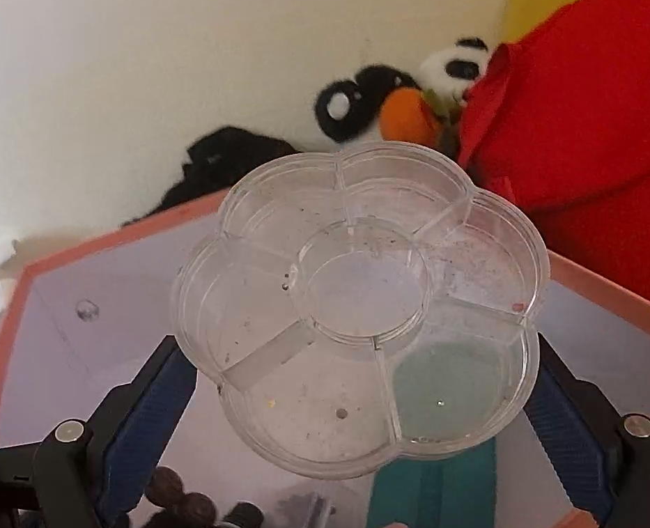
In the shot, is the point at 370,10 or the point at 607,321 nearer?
the point at 607,321

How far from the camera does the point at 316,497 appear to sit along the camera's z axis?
232 millimetres

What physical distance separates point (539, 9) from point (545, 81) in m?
0.35

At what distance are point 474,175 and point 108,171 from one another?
0.56 meters

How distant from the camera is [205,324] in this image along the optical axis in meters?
0.10

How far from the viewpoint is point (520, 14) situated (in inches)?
23.46

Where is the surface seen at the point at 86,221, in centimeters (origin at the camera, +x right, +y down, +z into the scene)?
(-41.5, -6.5, 65.8)

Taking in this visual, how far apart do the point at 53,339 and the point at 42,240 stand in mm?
444

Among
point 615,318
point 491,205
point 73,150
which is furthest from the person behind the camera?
point 73,150

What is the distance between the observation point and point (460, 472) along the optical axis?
0.20m

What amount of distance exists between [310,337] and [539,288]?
0.184ft

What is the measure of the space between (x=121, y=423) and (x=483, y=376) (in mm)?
78

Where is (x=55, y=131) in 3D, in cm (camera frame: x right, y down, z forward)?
(-44.7, -20.4, 57.7)

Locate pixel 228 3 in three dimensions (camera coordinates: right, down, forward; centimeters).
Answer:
(-15.3, -38.9, 55.2)

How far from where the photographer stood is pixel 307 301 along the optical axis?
0.10 metres

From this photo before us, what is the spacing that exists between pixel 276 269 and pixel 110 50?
0.63 m

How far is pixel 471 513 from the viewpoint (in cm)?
18.7

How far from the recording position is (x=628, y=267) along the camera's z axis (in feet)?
0.97

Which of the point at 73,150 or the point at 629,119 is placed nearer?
the point at 629,119

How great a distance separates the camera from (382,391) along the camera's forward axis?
90 millimetres

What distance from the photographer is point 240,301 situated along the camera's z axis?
4.03 inches

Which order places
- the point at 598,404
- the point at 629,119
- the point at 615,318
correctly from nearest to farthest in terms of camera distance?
1. the point at 598,404
2. the point at 615,318
3. the point at 629,119
